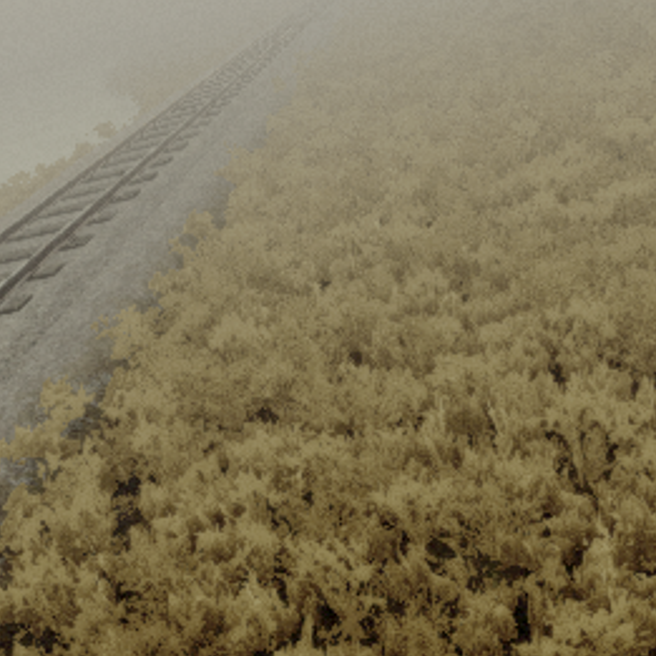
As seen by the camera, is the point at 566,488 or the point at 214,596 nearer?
the point at 214,596

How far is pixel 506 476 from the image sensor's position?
17.2 feet

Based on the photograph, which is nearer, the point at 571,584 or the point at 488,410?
the point at 571,584

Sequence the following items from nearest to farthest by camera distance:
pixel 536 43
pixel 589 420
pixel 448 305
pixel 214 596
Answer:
1. pixel 214 596
2. pixel 589 420
3. pixel 448 305
4. pixel 536 43

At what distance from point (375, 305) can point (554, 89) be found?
30.0 feet

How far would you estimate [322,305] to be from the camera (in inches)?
350

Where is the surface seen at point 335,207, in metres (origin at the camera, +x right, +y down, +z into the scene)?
(0.04, -1.74, 11.95)

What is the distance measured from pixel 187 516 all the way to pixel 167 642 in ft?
4.31

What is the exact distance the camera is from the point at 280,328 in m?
7.89

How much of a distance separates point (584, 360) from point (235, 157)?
11.1 metres

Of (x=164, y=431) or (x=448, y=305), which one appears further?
(x=448, y=305)

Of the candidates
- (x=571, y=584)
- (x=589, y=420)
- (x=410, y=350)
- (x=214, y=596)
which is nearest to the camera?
(x=571, y=584)

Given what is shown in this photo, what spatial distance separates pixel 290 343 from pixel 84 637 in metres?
3.77

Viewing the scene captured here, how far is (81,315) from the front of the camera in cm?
987

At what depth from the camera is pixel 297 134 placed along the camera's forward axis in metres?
17.5

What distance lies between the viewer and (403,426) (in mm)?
6933

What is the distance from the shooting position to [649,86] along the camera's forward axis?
1414 cm

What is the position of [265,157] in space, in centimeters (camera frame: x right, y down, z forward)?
(-124, -316, 1506)

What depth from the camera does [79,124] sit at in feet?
113

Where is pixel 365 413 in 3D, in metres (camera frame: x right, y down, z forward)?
(0.26, 0.69, 6.46)

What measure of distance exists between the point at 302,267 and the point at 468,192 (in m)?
3.20

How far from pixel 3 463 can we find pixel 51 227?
302 inches
